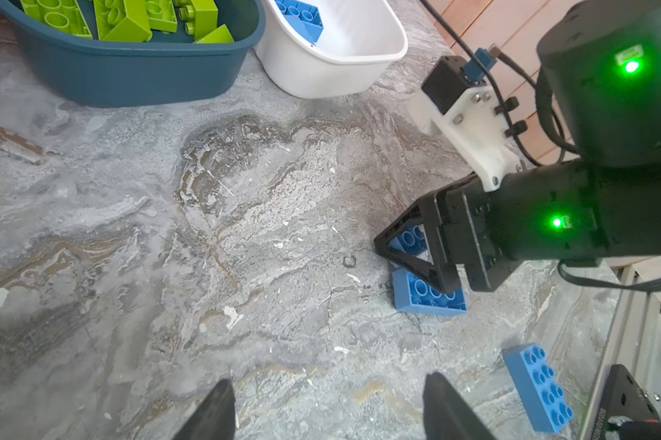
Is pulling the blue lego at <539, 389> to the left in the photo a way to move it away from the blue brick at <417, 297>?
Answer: no
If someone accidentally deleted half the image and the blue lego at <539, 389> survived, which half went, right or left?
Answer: left
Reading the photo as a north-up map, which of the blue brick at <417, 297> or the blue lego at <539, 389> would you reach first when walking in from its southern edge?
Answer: the blue lego
